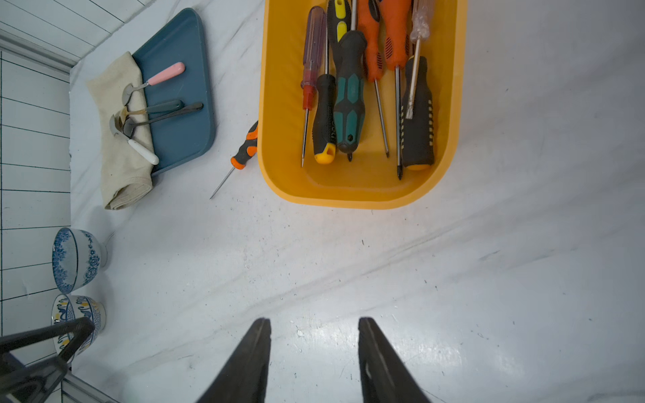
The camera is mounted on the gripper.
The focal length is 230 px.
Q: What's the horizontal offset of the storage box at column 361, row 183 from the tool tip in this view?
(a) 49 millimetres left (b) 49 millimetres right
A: b
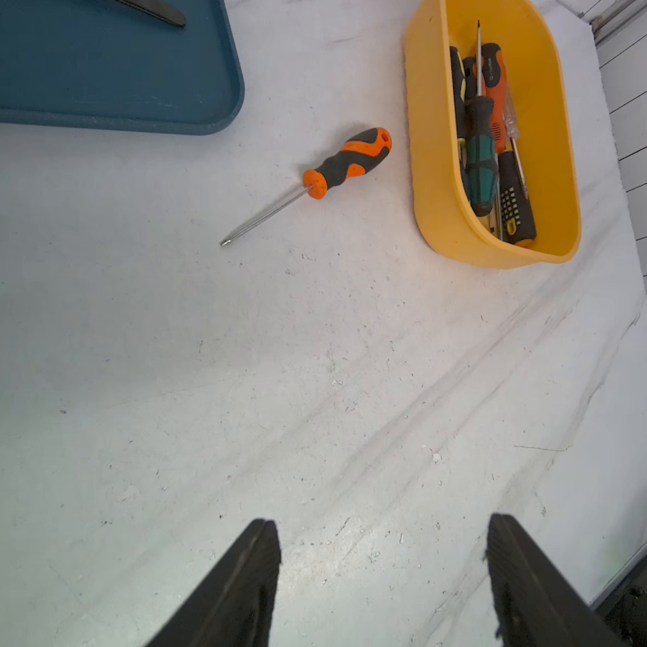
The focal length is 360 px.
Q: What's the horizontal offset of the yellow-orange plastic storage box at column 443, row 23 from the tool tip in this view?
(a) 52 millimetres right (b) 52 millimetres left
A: a
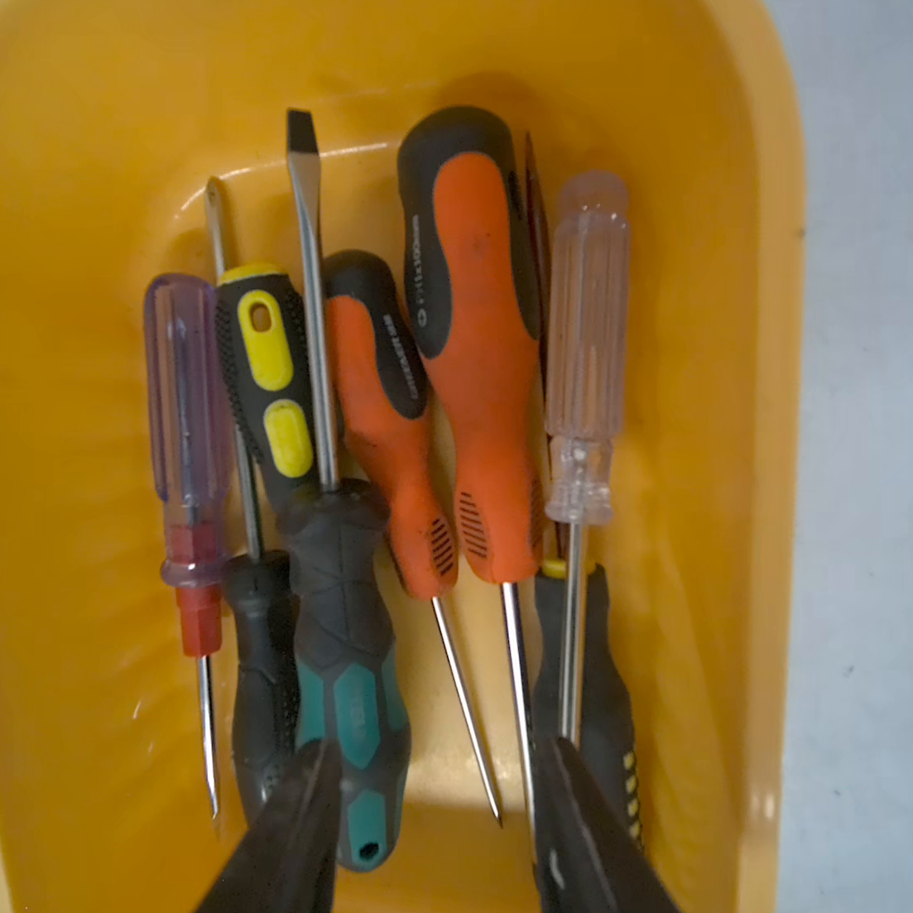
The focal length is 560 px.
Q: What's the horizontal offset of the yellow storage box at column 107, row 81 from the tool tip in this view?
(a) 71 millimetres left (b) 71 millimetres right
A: a
